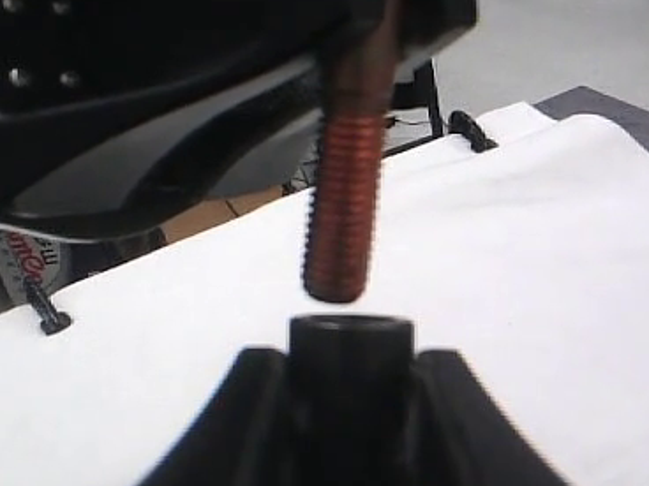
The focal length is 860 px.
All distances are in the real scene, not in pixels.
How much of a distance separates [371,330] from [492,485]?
0.105 feet

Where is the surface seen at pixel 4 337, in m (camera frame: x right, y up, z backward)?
(-0.251, -0.073, -0.698)

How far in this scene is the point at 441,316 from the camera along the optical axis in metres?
0.603

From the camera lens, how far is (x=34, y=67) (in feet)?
0.466

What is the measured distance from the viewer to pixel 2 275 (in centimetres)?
223.2

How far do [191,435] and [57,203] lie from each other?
0.225 feet

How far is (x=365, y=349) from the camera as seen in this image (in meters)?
0.111

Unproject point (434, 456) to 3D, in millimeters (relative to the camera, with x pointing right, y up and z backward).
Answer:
(13, -24, -99)

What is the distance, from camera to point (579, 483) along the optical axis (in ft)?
1.515

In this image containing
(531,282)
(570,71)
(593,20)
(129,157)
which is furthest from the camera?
(593,20)

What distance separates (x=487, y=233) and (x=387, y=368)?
1.897 ft

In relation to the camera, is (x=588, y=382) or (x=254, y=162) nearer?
(x=254, y=162)

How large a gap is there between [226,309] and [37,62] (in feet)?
1.734

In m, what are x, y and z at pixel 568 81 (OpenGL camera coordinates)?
(0.800, 0.528, -2.759)

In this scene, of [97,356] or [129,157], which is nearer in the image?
[129,157]

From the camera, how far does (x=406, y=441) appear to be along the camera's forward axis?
0.374 ft

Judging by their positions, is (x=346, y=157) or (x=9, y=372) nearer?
(x=346, y=157)

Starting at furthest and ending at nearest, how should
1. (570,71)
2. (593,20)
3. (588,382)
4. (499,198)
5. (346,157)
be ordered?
(593,20) > (570,71) > (499,198) > (588,382) > (346,157)

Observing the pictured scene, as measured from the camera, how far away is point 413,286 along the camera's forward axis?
63.9 centimetres

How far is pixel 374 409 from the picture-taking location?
0.110 meters

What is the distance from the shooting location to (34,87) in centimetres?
14.2

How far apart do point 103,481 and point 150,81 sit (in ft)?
1.477

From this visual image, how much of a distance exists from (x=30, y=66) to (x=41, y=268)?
2.160 m
